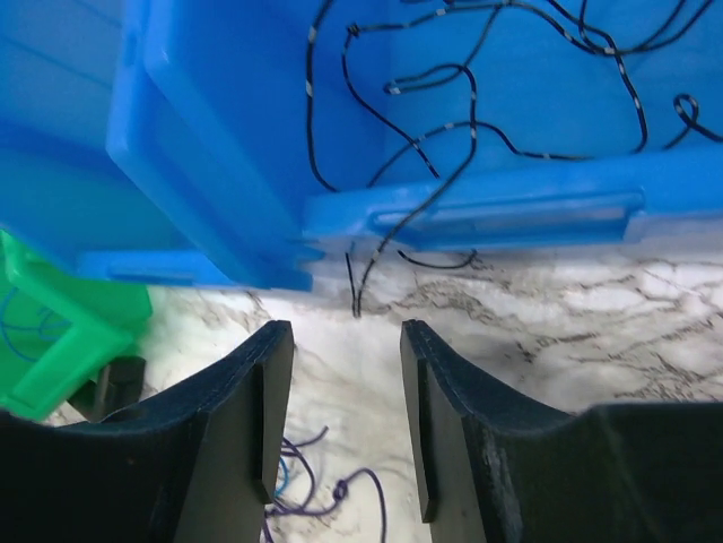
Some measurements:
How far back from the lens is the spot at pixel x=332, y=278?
Roughly 22 cm.
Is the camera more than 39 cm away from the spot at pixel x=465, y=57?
no
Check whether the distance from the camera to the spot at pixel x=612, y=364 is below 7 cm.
no
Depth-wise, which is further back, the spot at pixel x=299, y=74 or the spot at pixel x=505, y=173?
Probably the spot at pixel x=299, y=74.
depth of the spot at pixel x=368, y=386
Roughly 20 cm from the viewpoint.
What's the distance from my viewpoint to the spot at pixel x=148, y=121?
13 cm.
